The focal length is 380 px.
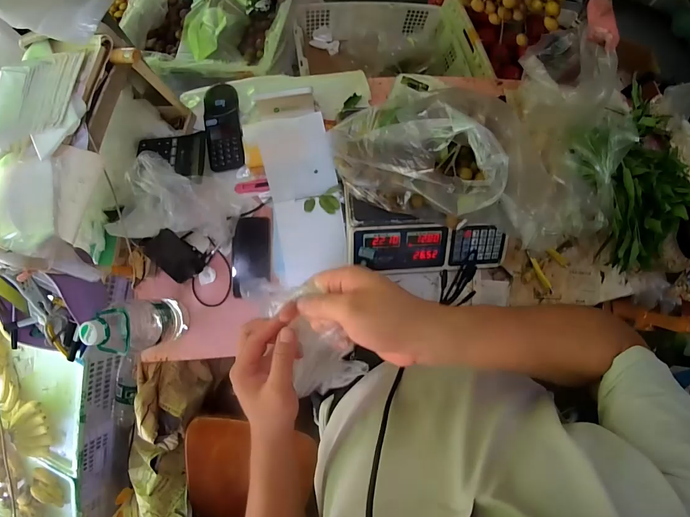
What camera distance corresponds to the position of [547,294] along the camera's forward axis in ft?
2.62

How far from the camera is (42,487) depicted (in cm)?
83.7

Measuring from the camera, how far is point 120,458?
1.26m

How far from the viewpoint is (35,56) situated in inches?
14.88

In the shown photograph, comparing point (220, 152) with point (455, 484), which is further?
point (220, 152)

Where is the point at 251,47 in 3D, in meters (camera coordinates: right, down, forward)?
(-0.241, -0.598, 0.923)

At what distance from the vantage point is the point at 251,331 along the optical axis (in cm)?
42.0

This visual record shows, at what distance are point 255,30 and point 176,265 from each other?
0.71 m

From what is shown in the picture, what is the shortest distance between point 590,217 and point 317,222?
608mm

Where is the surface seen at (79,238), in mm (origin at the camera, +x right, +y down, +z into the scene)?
(-463, -42, 551)

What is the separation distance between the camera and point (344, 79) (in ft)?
2.77

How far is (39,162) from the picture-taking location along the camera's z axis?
402 mm

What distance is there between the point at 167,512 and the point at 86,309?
2.818 feet

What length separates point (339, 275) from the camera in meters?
0.35

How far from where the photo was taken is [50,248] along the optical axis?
0.41 meters

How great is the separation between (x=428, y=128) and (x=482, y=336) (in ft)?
0.79

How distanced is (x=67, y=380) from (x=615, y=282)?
1652mm

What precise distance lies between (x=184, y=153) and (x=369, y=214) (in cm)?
37.5

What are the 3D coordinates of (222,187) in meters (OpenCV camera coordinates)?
(-0.249, -0.149, 0.743)
